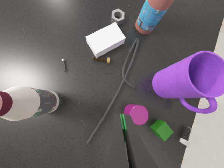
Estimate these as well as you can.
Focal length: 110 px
**Question:** aim check on the cylinder @ (137, 113), tolerance 4 cm
**Answer:** No.

**Question:** Along the tool's pointing axis, how far past the tip is the mug @ (200, 76) in cm?
**Answer:** 11.9 cm.

**Question:** how far do I still have to push forward to be even with the bottle @ (26, 103)
Give it in cm.
**Answer:** 3.8 cm.

**Question:** I want to know the distance between the gripper fingertips and the block @ (162, 129). Give it in cm.
**Answer:** 16.8 cm.

**Question:** Along the tool's pointing axis, how far past the tip is the cylinder @ (137, 113) in cm?
**Answer:** 8.6 cm.

**Question:** Work out how much the end effector should move sideways and vertically to point at the bottle @ (26, 103). Give it in cm.
**Answer:** 12.6 cm to the left and 0.1 cm up.

